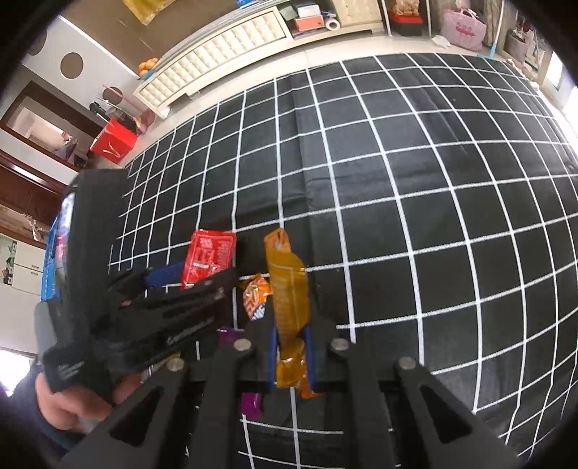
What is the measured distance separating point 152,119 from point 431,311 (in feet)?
7.332

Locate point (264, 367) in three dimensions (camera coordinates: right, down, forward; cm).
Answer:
(-0.9, 4.2, 6.8)

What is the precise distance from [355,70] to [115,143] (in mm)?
2093

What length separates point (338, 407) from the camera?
141 millimetres

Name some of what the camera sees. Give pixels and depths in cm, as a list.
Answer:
- yellow-orange snack bag (287, 289): 9.2 cm
- orange packet (257, 294): 16.6 cm
- tabletop (415, 202): 16.0 cm

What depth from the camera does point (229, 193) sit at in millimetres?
235

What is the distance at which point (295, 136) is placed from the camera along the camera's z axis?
0.728 feet

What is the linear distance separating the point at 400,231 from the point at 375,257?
0.030m

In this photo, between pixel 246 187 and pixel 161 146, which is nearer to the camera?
pixel 246 187

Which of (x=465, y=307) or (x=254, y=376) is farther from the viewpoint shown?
(x=465, y=307)

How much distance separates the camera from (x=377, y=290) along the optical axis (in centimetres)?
15.6

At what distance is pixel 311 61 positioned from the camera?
35.40 inches

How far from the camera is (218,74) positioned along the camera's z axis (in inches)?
42.78

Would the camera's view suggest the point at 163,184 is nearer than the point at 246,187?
No

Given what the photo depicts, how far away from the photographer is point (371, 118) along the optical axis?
194 millimetres

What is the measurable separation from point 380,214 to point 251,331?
137 mm

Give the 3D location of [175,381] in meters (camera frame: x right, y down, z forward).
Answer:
(-0.036, 0.043, 0.054)

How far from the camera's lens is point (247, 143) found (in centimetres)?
24.7
